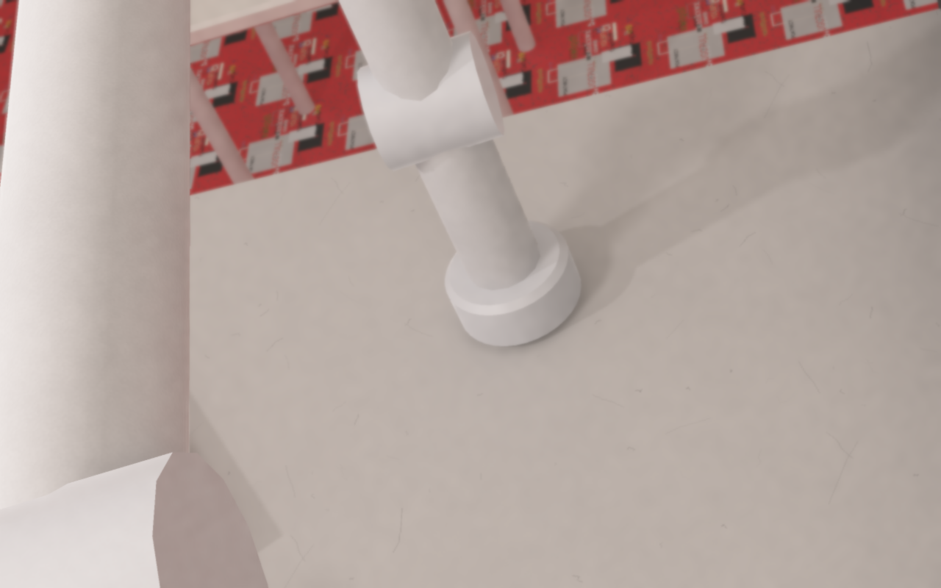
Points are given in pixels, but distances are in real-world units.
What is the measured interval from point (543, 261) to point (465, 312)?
0.053 m

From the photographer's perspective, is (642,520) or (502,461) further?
(502,461)

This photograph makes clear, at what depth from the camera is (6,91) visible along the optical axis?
308.8cm

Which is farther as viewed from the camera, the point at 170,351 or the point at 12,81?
the point at 12,81

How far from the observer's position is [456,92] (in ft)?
2.769

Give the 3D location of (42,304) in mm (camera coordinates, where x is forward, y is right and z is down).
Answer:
(347, -89, 2)

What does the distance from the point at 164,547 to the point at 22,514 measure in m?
0.032

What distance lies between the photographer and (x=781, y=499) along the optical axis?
0.826m

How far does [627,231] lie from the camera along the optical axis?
0.993m

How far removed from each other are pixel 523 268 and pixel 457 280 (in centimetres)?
4.4

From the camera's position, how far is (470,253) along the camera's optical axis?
0.927m

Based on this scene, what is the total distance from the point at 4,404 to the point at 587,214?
0.704 m

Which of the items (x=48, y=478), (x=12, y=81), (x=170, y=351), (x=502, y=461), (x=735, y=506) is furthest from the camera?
(x=502, y=461)

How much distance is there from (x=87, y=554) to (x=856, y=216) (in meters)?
0.712

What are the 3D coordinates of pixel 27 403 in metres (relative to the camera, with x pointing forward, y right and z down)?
(0.331, -0.088, 0.022)

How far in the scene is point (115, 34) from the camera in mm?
399

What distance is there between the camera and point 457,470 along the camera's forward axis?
90.8 centimetres

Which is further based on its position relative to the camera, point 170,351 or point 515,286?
point 515,286

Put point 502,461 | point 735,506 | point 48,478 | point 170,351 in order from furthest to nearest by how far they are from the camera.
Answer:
point 502,461 > point 735,506 > point 170,351 > point 48,478

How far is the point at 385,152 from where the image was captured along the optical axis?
0.859m

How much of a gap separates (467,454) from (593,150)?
24.1 centimetres

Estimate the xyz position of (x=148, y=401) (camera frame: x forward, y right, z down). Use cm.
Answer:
(33.8, -6.5, 2.2)

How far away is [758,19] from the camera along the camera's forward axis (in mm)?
2512
